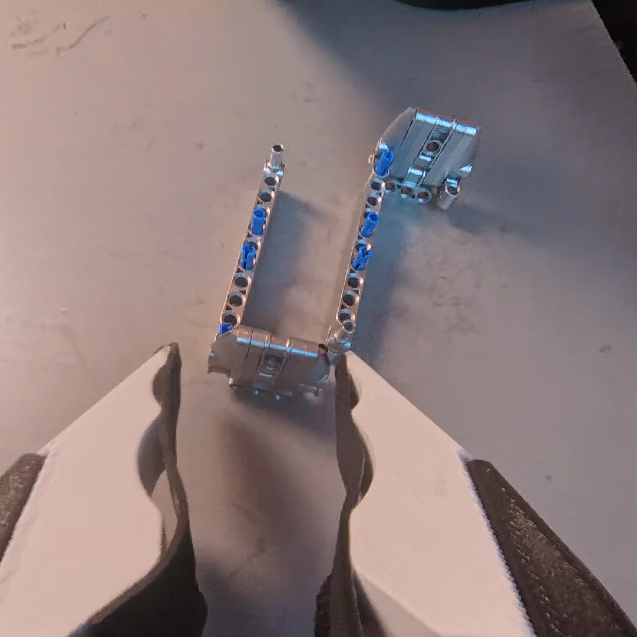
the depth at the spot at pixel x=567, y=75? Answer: approx. 30.4 cm
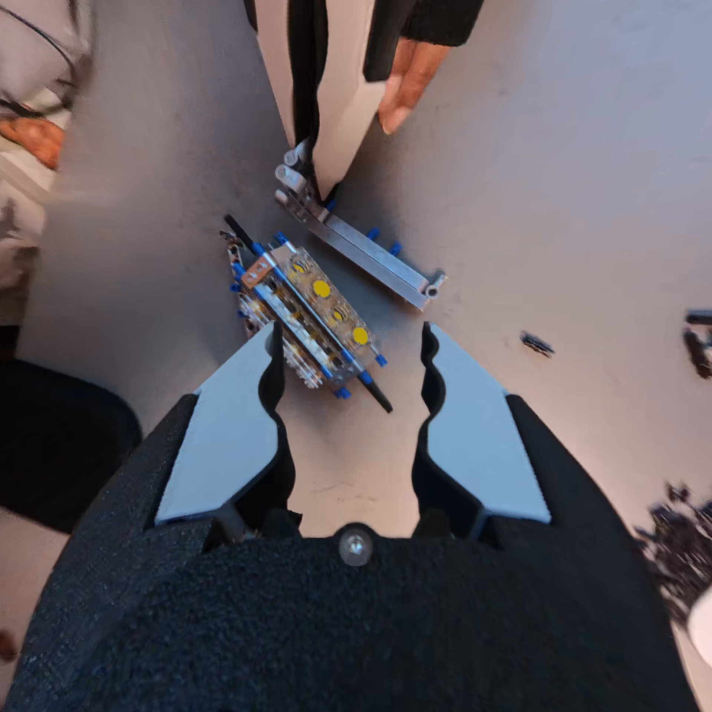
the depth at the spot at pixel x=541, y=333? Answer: approx. 16.5 cm
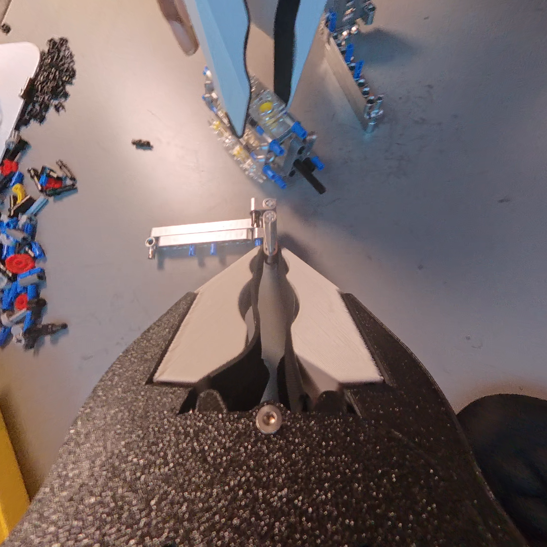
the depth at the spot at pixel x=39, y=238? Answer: approx. 19.4 cm
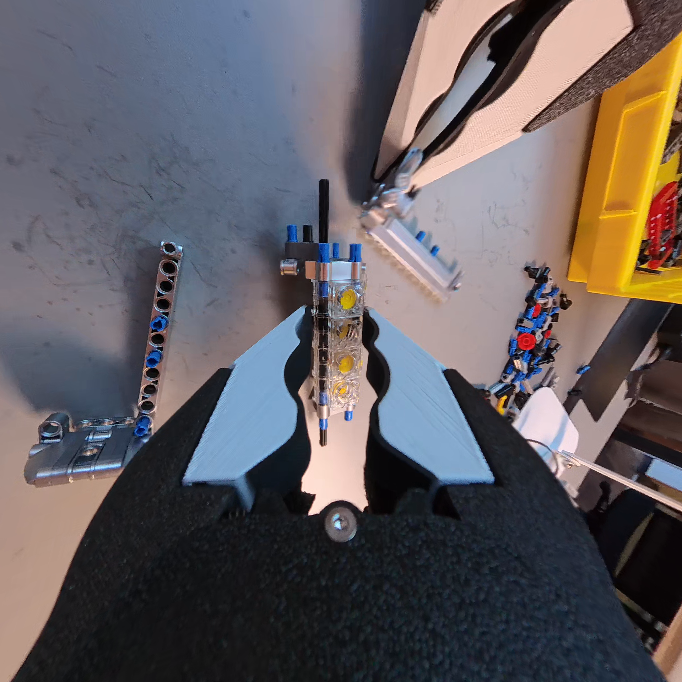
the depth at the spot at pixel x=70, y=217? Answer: approx. 11.8 cm
